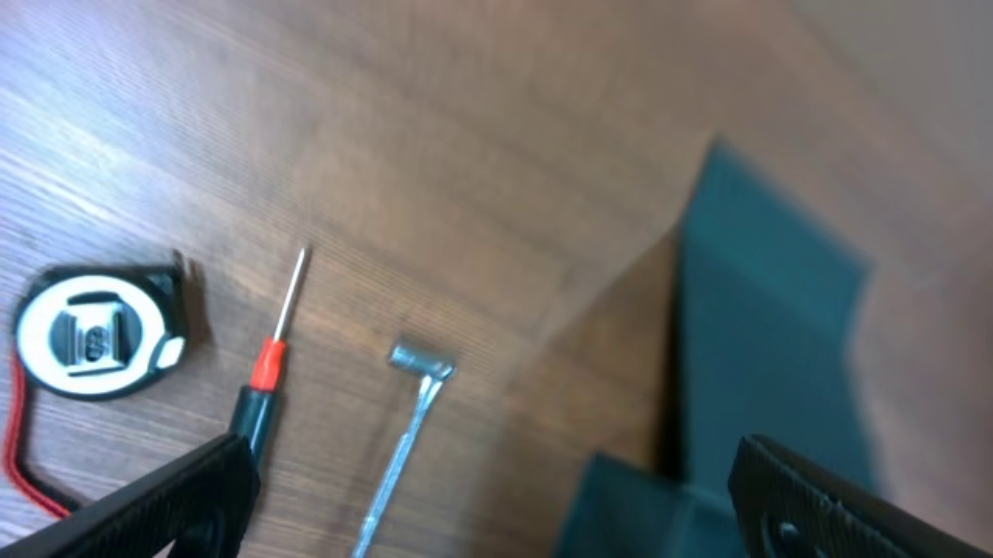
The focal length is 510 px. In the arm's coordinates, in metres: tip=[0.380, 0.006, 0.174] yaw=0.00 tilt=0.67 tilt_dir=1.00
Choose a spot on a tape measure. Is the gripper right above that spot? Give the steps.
Tape measure: pixel (101, 316)
Going straight down, the gripper lands at: (358, 375)
Offset right in the image ≈ -0.102 m
Offset up in the image ≈ 0.028 m
Image right, in the arm's axes = (cos(yaw), sin(yaw)) = (cos(0.00), sin(0.00)) = (1.000, 0.000)
Image up, in the arm's axes = (-sin(yaw), cos(yaw)) = (0.000, 1.000)
Move = offset right × image right + offset up × image up = -0.102 × (1.000, 0.000) + 0.028 × (0.000, 1.000) = (-0.102, 0.028) m
New position = tip + move = (0.380, 0.006) + (-0.102, 0.028) = (0.278, 0.034) m
Distance to move = √((-0.102)² + 0.028²) = 0.106 m
Lined up (within 0.02 m)? 0.106 ≥ 0.02, so no
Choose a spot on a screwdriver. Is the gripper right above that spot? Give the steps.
Screwdriver: pixel (256, 396)
Going straight down, the gripper lands at: (358, 375)
Offset right in the image ≈ -0.047 m
Offset up in the image ≈ -0.006 m
Image right, in the arm's axes = (cos(yaw), sin(yaw)) = (cos(0.00), sin(0.00)) = (1.000, 0.000)
Image up, in the arm's axes = (-sin(yaw), cos(yaw)) = (0.000, 1.000)
Move = offset right × image right + offset up × image up = -0.047 × (1.000, 0.000) + (-0.006) × (0.000, 1.000) = (-0.047, -0.006) m
New position = tip + move = (0.380, 0.006) + (-0.047, -0.006) = (0.333, 0.000) m
Distance to move = √((-0.047)² + (-0.006)²) = 0.047 m
Lined up (within 0.02 m)? 0.047 ≥ 0.02, so no
